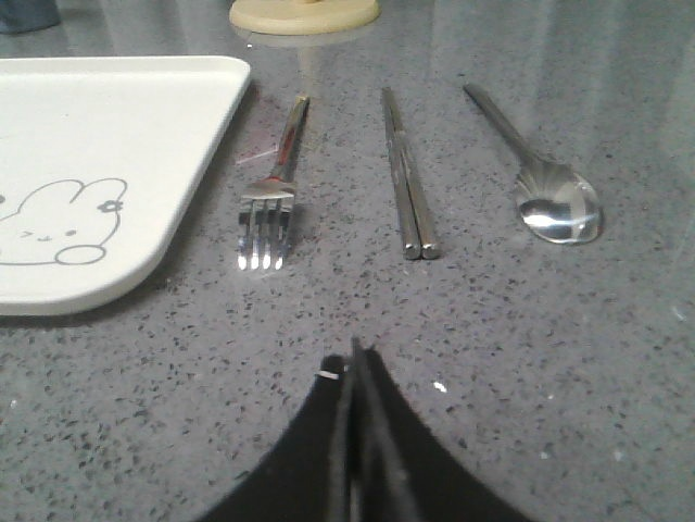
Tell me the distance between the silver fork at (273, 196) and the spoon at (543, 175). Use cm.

Around 13 cm, point to point.

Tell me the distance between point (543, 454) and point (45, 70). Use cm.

Around 42 cm, point to point.

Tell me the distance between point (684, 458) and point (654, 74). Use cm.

Around 31 cm, point to point.

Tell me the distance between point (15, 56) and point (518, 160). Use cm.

Around 43 cm, point to point.

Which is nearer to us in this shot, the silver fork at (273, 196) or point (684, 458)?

It looks like point (684, 458) is nearer.

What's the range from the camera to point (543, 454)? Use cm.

The camera is 15 cm from point (543, 454).

